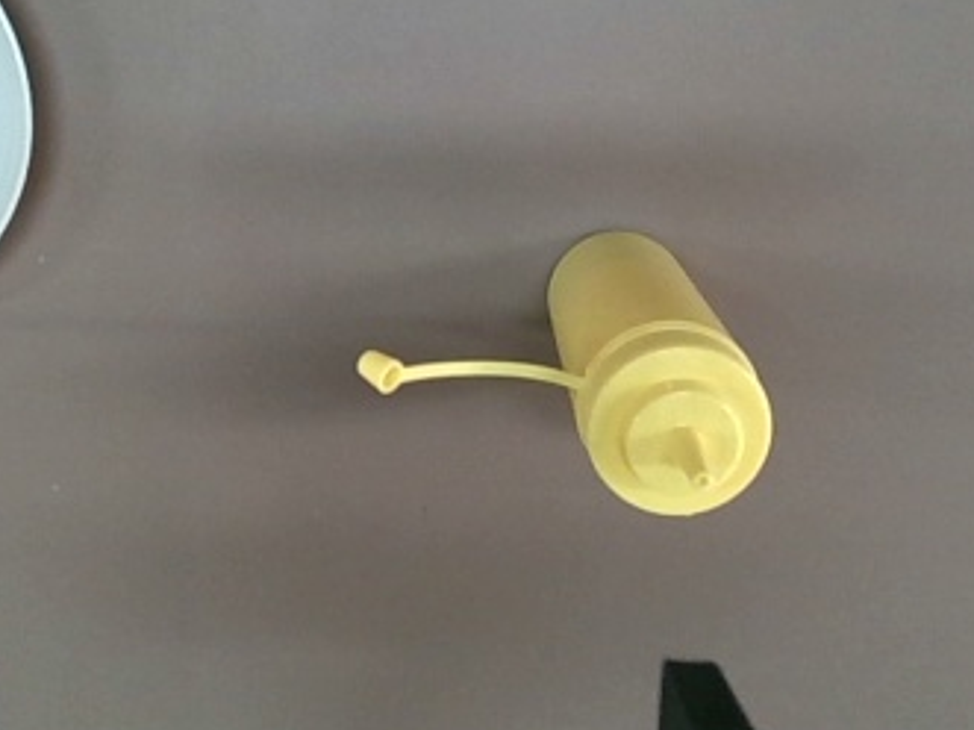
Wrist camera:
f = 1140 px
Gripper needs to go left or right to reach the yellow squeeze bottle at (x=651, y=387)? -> right
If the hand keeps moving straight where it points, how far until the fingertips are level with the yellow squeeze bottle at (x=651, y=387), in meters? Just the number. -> 0.188
